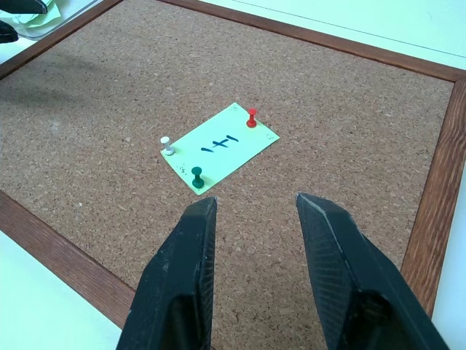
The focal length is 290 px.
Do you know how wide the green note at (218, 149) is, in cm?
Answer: Around 6.4 centimetres, I'd say.
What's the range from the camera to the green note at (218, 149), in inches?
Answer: Depth: 8.1 inches.
